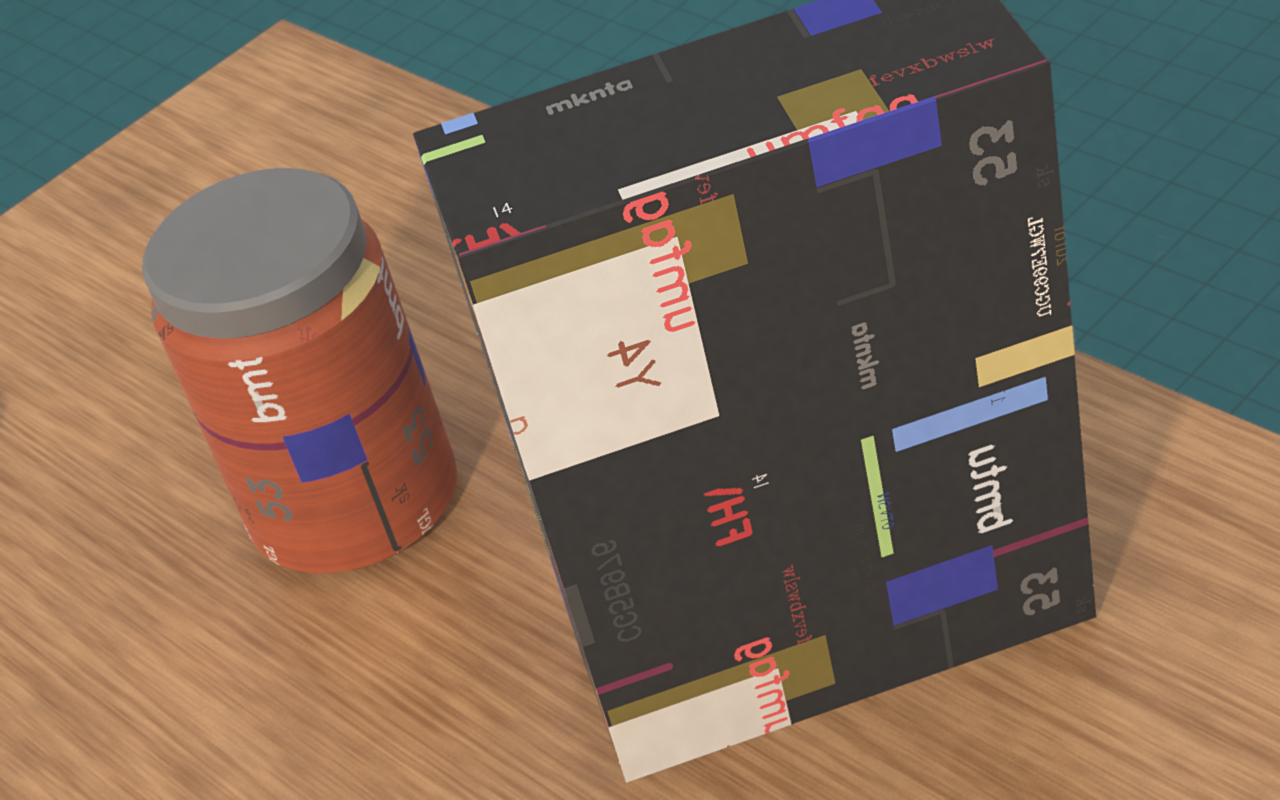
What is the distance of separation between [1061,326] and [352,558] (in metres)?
0.278

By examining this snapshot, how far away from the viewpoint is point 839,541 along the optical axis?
0.659 metres

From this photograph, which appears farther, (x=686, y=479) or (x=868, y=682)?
(x=868, y=682)

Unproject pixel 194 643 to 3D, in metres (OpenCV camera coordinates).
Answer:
(-0.156, 0.085, 0.783)

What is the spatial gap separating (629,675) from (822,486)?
85 mm

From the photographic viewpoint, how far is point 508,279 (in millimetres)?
566

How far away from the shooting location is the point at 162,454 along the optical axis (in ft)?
2.822

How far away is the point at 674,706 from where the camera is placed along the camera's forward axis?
26.96 inches

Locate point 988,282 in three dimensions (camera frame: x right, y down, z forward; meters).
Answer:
(0.095, -0.032, 0.611)

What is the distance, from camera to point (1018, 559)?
68.5 centimetres

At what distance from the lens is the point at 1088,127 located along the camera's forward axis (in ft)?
7.683

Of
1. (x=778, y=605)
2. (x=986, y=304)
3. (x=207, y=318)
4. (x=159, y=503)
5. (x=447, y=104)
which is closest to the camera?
(x=986, y=304)

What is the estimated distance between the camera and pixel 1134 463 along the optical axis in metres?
0.759

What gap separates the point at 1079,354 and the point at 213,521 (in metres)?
0.322

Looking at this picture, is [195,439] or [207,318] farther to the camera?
[195,439]

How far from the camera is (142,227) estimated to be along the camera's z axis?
97.3 centimetres

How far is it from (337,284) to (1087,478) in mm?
260
